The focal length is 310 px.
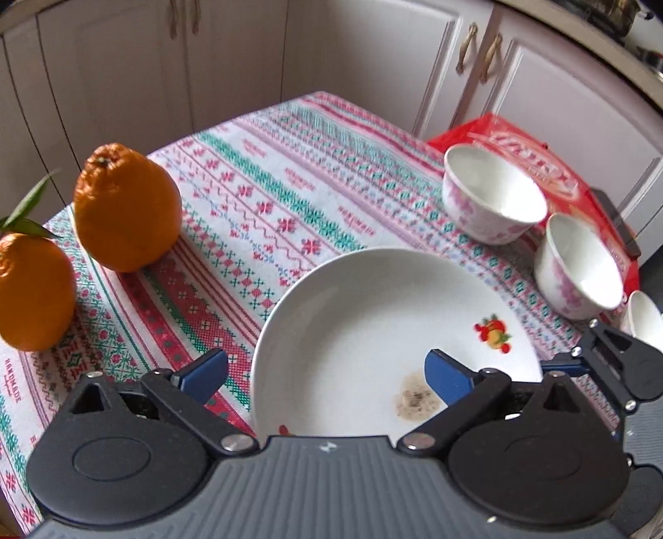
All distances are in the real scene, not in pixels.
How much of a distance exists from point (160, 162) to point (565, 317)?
1.443 feet

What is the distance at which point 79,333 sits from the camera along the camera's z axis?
167mm

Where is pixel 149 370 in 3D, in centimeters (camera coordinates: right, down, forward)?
(-11.3, 5.8, 16.6)

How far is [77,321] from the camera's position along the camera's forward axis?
0.562 feet

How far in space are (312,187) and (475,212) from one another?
5.79 inches

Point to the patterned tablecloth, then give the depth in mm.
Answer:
(269, 194), 266 mm

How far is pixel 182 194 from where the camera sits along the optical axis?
0.250m

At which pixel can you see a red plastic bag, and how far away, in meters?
(534, 153), 0.453 meters

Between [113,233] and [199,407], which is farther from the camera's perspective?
[113,233]

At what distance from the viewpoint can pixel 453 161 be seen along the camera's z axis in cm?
26.4

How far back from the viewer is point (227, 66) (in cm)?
75.6

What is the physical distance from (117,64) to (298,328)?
813 millimetres

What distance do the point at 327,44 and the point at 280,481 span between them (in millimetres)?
1045

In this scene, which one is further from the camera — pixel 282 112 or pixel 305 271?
pixel 282 112

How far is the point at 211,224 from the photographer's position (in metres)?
0.237

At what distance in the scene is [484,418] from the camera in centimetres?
7.4

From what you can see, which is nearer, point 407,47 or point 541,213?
point 541,213

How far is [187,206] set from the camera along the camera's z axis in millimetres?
243

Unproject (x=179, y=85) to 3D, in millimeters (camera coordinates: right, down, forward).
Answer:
(-426, -554, 683)
